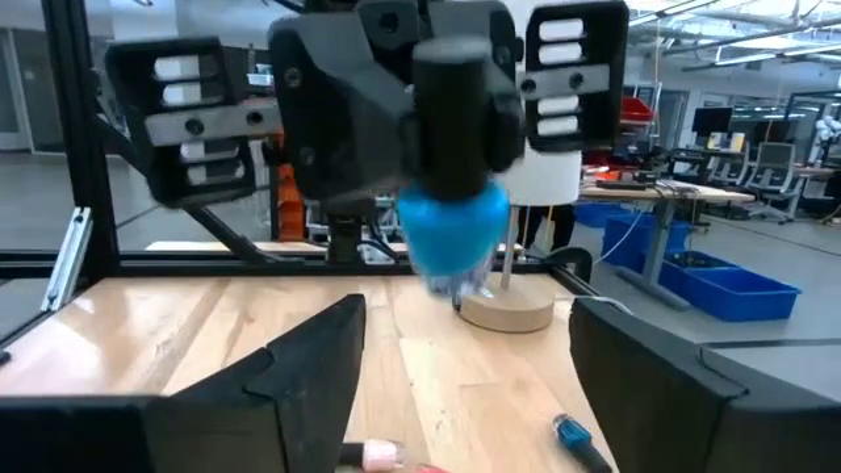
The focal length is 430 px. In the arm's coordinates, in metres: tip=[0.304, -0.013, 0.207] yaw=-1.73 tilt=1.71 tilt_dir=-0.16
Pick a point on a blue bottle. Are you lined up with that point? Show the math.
Blue bottle: at (451, 225)
Where the gripper would land if it went straight down: (464, 310)
Error right in the image ≈ -0.006 m
Error up in the image ≈ -0.013 m (as if seen from straight overhead; perspective puts the point's pixel above the landing spot)
Image right, in the arm's axes = (cos(yaw), sin(yaw)) = (cos(-1.73), sin(-1.73)) = (-0.159, -0.987)
Image up, in the arm's axes = (-sin(yaw), cos(yaw)) = (0.987, -0.159)
Move = error right * image right + error up * image up = -0.006 * (-0.159, -0.987) + (-0.013) * (0.987, -0.159) = (-0.012, 0.008) m
Goal = tip + move = (0.304, -0.013) + (-0.012, 0.008) = (0.292, -0.005) m
Length of the move = sqrt((-0.012)^2 + 0.008^2) = 0.014 m
Lined up (within 0.02 m)? 0.014 < 0.02, so yes
